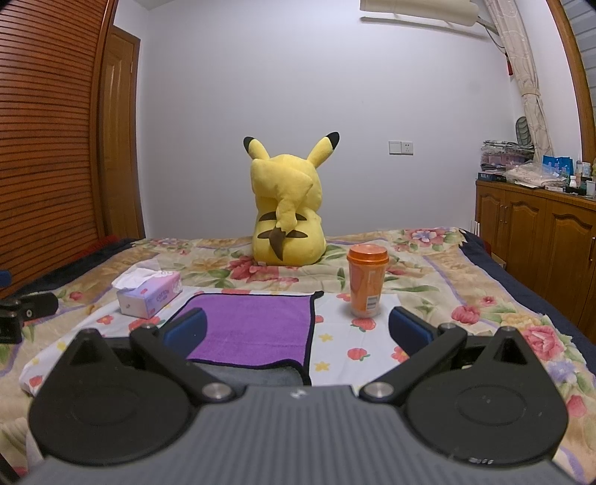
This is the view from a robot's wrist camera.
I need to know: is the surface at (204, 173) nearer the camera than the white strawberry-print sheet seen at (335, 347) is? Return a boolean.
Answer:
false
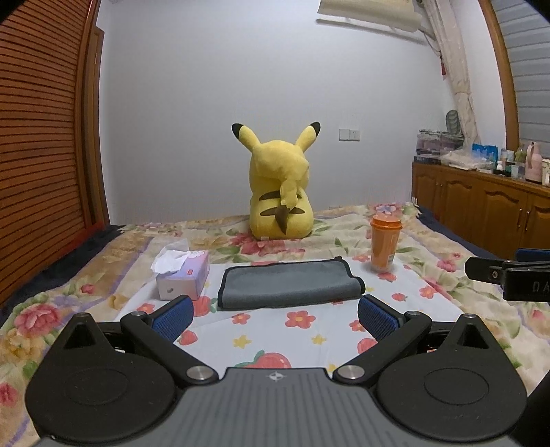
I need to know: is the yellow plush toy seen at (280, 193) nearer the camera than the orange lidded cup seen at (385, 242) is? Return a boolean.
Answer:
false
